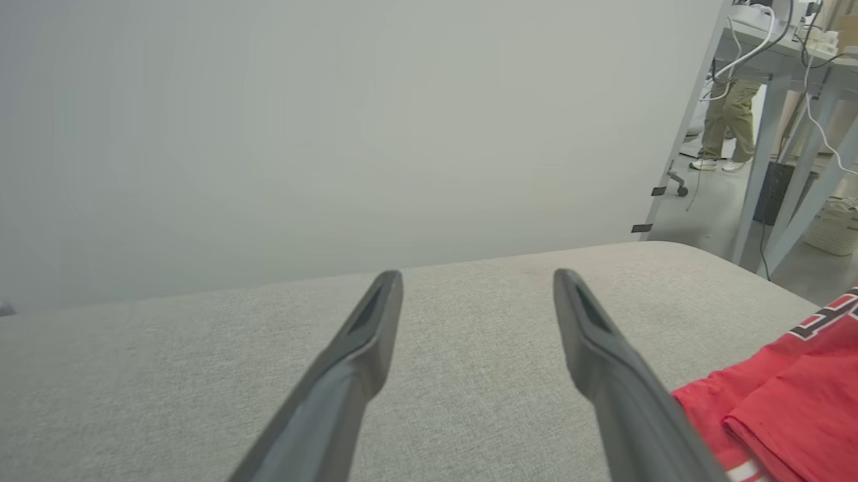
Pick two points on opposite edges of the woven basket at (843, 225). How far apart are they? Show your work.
Physical size ≈ 27.8 cm
Opposite edges: (828, 253), (857, 200)
Size in the image = √((857 − 828)² + (253 − 200)²) = 60 px
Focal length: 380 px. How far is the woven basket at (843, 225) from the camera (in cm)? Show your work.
Distance = focal length × physical size ÷ size in the image = 380 × 27.8 ÷ 60 = 176.1 cm
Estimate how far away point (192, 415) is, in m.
0.237
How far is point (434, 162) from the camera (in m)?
0.633
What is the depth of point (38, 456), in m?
0.201
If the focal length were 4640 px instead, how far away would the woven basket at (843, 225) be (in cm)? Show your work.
Distance = focal length × physical size ÷ size in the image = 4640 × 27.8 ÷ 60 = 2149.9 cm
